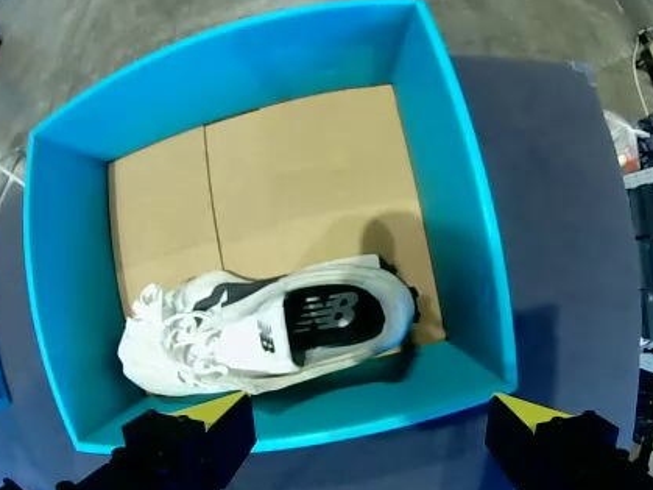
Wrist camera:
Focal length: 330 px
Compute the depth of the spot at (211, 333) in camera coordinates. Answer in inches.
9.3
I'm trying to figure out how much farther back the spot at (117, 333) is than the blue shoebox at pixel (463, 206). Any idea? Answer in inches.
3.9
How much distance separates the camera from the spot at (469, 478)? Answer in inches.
11.8
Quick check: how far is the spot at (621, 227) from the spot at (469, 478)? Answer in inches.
15.5
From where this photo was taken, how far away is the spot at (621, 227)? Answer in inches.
12.3
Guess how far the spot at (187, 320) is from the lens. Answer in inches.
9.7
